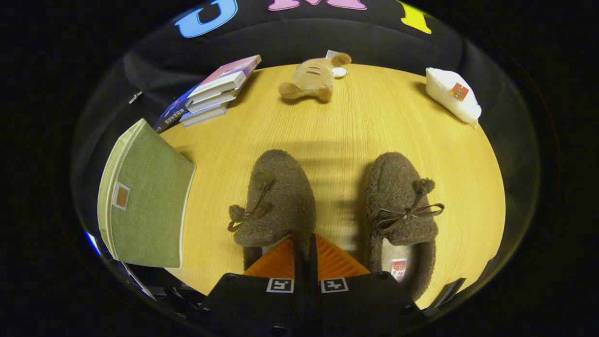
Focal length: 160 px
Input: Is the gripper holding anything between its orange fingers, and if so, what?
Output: No, the gripper isn't holding anything between its fingers.
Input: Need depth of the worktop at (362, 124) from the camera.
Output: Roughly 272mm
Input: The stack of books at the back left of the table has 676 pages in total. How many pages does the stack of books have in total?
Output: The stack of books has 676 pages in total.
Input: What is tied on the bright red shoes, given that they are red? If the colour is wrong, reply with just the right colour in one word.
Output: Brown
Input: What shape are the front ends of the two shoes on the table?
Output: The front ends of the shoes are rounded.
